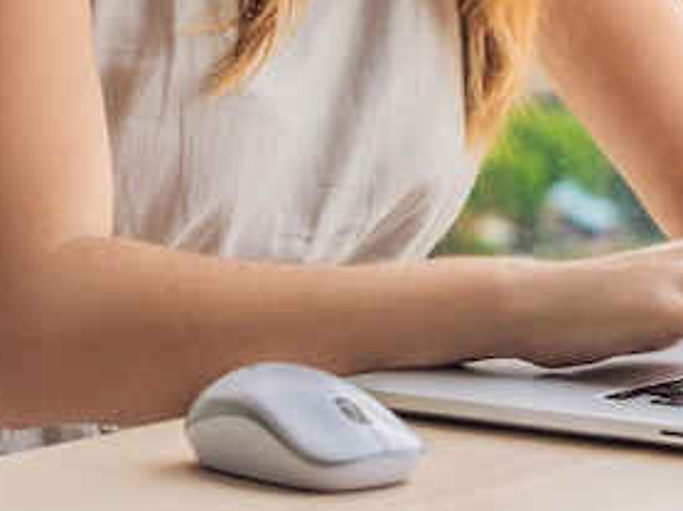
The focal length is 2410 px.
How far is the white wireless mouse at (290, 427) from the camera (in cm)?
95.7
